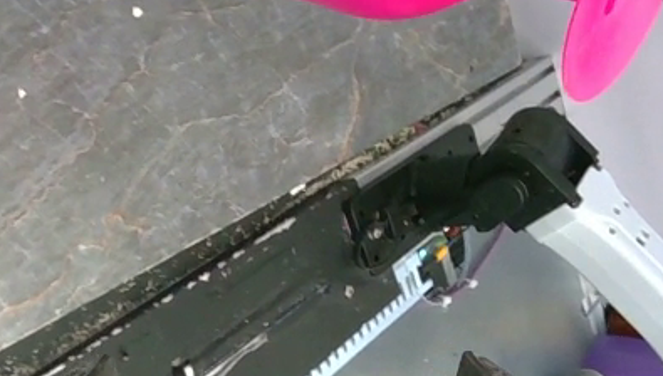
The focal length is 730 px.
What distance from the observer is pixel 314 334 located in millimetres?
553

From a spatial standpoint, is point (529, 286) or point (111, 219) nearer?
point (111, 219)

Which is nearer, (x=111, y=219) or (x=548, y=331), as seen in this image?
(x=111, y=219)

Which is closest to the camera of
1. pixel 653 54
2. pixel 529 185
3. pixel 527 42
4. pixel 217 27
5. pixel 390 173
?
pixel 217 27

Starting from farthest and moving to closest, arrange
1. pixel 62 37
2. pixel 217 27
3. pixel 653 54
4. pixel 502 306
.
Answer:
pixel 653 54 → pixel 502 306 → pixel 217 27 → pixel 62 37

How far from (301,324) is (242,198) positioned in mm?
107

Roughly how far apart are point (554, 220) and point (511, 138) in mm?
70

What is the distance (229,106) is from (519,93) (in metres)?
0.406

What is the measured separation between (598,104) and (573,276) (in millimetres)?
201

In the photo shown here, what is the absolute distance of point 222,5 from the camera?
20.52 inches

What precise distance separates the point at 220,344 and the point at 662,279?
13.08 inches

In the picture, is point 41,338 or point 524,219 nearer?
point 41,338

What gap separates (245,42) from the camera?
21.02 inches

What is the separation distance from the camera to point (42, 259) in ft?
1.329

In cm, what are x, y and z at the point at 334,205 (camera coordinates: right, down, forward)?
(0.2, 1.5, 58.4)

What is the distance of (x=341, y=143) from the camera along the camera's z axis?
598 mm

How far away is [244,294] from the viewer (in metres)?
0.508

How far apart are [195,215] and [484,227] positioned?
9.17 inches

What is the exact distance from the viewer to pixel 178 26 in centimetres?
49.2

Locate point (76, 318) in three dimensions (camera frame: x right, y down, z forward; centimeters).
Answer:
(-15.1, 7.7, 41.7)

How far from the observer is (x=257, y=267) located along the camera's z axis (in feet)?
1.703

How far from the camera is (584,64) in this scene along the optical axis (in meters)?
0.285

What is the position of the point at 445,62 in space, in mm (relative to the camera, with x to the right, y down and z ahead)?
(107, -116, 716)
